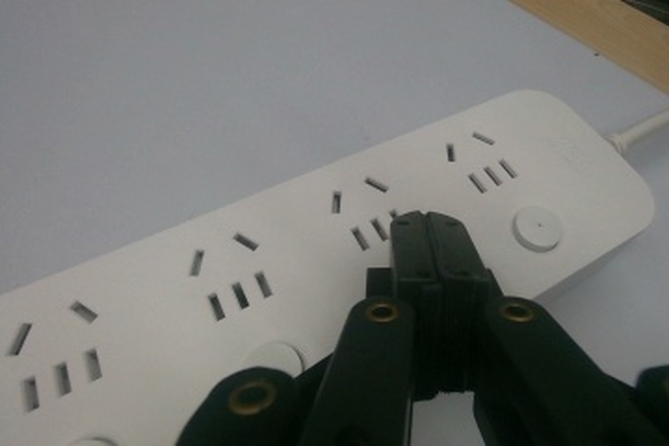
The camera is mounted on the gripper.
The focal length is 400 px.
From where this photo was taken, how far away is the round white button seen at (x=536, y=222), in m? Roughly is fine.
0.12 metres
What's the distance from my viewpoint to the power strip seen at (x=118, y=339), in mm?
96 millimetres
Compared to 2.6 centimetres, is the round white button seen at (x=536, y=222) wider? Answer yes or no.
no
